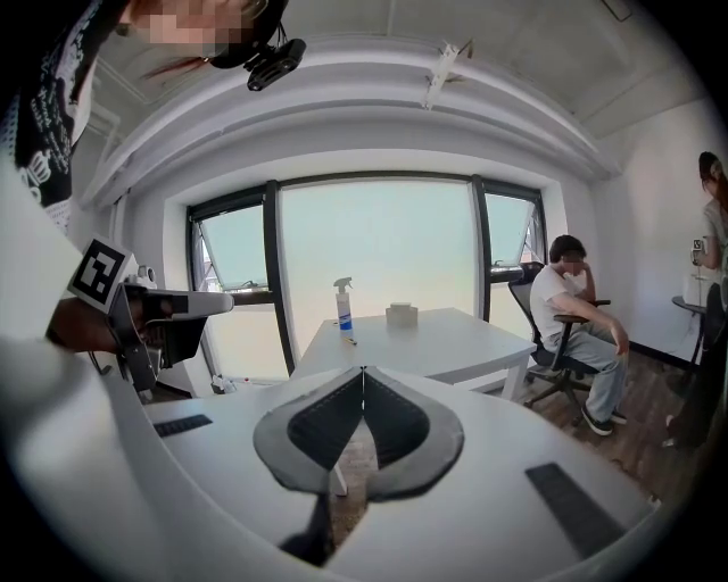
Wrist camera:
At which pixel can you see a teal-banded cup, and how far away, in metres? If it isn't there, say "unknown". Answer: unknown
